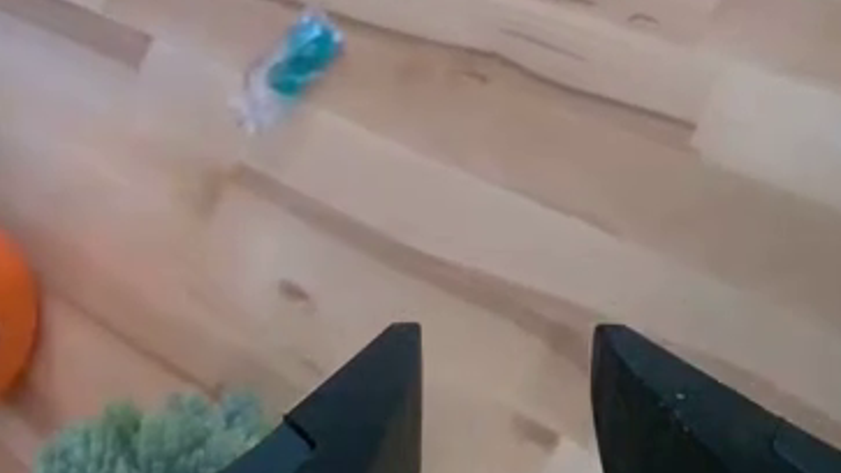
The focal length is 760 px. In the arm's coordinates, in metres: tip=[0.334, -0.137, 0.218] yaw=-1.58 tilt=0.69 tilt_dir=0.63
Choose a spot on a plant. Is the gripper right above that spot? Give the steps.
Plant: at (130, 460)
Spot straight below the gripper: (723, 374)
Offset right in the image ≈ -0.193 m
Offset up in the image ≈ -0.033 m
Image right, in the arm's axes = (cos(yaw), sin(yaw)) = (cos(-1.58), sin(-1.58)) = (-0.009, -1.000)
Image up, in the arm's axes = (-sin(yaw), cos(yaw)) = (1.000, -0.009)
Move = offset right × image right + offset up × image up = -0.193 × (-0.009, -1.000) + (-0.033) × (1.000, -0.009) = (-0.031, 0.193) m
New position = tip + move = (0.334, -0.137) + (-0.031, 0.193) = (0.303, 0.056) m
Distance to move = √((-0.031)² + 0.193²) = 0.195 m
Lined up (within 0.02 m)? 0.195 ≥ 0.02, so no
